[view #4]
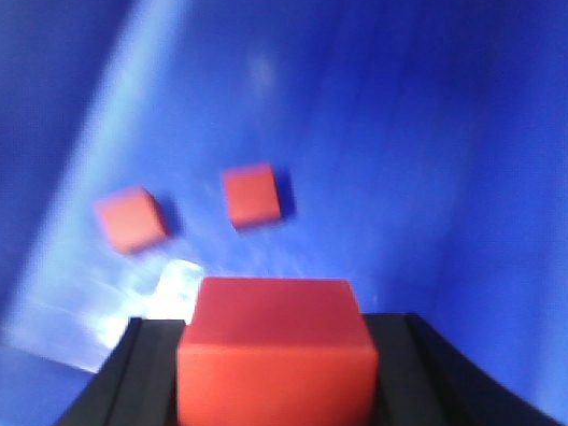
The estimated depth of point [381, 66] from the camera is 40 centimeters.
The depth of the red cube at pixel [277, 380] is 9 centimeters.
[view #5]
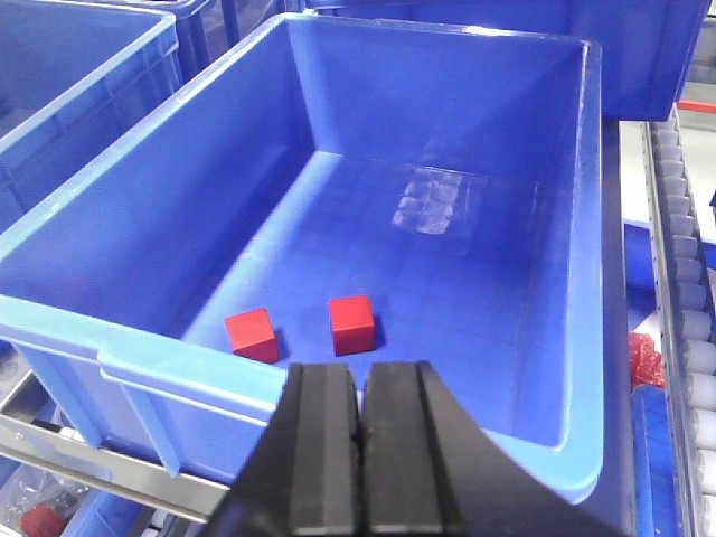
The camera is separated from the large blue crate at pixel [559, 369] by 28 centimeters.
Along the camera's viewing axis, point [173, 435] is 34 centimeters out.
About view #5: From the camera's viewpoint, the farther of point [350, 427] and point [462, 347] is point [462, 347].
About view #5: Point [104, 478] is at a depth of 42 centimeters.
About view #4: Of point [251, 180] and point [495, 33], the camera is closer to point [251, 180].
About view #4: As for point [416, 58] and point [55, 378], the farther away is point [416, 58].
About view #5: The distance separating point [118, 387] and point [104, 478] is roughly 16 centimeters.
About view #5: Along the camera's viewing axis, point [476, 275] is 55 centimeters out.
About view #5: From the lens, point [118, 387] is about 32 centimeters away.
